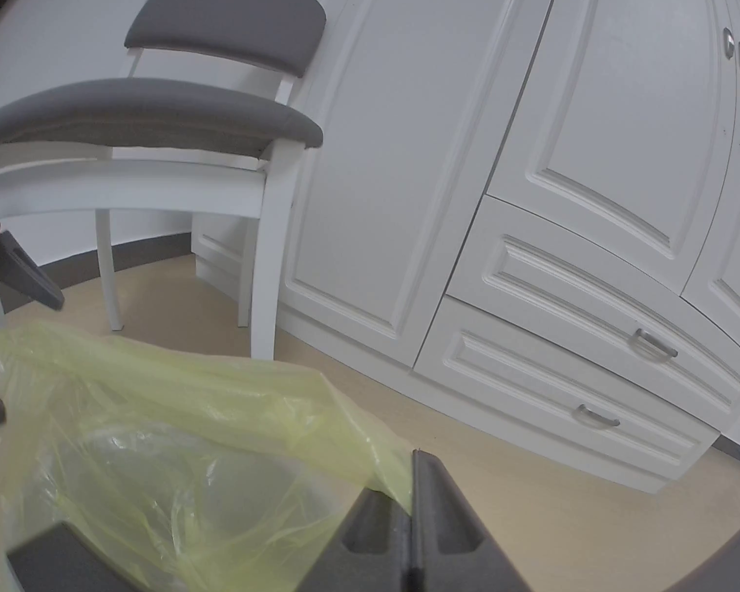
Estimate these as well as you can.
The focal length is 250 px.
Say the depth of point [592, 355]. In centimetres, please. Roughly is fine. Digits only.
33
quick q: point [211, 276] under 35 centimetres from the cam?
No.
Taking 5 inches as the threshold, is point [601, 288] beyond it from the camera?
Yes.
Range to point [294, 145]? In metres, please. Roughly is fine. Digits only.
0.19
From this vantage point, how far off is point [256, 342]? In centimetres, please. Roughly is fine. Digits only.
26
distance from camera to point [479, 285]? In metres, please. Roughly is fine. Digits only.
0.41
